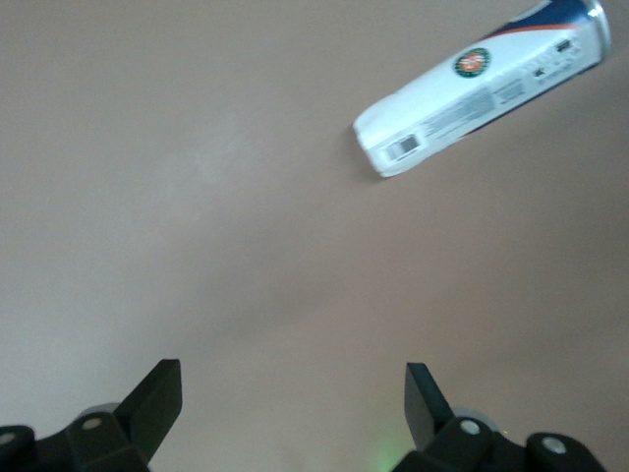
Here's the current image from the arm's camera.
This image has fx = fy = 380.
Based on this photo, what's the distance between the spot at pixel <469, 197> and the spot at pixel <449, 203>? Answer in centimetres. 2.2 cm
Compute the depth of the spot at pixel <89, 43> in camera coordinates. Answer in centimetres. 44.8 cm
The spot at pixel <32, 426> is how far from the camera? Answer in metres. 0.728 m
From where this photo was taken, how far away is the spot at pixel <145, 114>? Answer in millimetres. 468 mm
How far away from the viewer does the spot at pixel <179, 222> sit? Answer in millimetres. 513 mm
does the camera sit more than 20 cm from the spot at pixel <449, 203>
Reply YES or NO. YES
